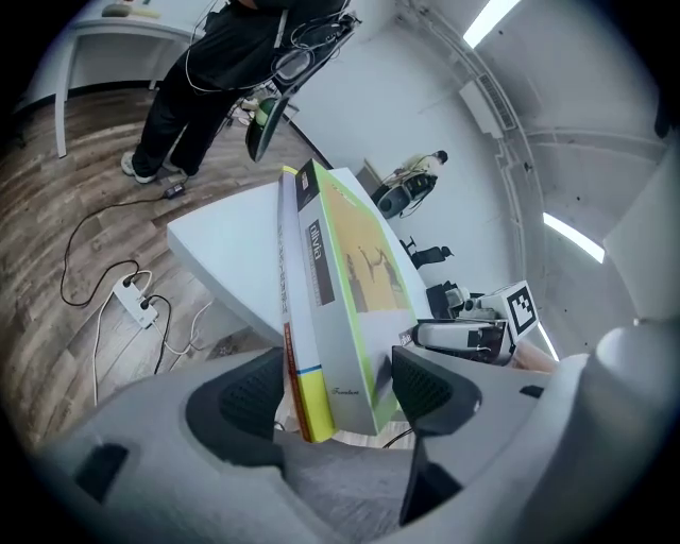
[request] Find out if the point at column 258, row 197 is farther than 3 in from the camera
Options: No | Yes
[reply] Yes
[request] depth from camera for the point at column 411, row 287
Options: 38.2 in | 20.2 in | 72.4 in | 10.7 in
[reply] 20.2 in
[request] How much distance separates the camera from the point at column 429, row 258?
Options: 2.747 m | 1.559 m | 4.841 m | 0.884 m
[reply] 2.747 m
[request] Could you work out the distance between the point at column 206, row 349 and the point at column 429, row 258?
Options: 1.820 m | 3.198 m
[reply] 3.198 m
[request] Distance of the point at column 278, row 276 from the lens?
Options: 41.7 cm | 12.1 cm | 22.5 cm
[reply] 12.1 cm
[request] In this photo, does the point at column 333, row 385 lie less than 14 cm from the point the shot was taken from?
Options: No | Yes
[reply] Yes
